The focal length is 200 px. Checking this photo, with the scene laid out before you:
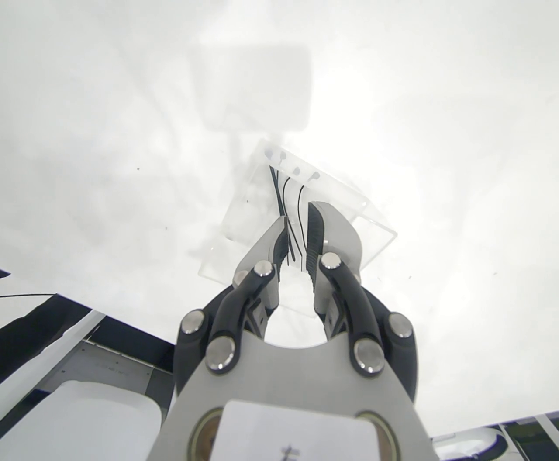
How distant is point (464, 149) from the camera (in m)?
0.13

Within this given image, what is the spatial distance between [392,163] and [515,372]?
0.36m

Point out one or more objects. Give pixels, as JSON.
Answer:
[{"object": "small clear plastic plate", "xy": [350, 210]}]

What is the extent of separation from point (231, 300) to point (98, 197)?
0.504 ft

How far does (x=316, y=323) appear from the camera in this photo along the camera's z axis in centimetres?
22.1

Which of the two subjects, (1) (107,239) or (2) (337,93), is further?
(1) (107,239)

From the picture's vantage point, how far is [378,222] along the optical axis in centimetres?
15.6

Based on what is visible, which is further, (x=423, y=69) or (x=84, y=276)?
(x=84, y=276)

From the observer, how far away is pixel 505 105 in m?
0.12

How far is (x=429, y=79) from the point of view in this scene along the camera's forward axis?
110mm

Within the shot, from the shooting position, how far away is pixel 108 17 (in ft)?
0.33

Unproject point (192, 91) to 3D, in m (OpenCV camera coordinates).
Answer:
(-0.061, -0.074, 0.115)

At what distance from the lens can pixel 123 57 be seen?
108 mm

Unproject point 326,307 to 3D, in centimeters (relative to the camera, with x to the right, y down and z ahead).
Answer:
(1.3, 4.1, 8.6)

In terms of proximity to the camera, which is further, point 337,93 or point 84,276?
point 84,276

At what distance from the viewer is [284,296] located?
0.654ft

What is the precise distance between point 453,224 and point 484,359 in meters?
0.23

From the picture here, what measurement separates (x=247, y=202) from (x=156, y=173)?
0.221 ft
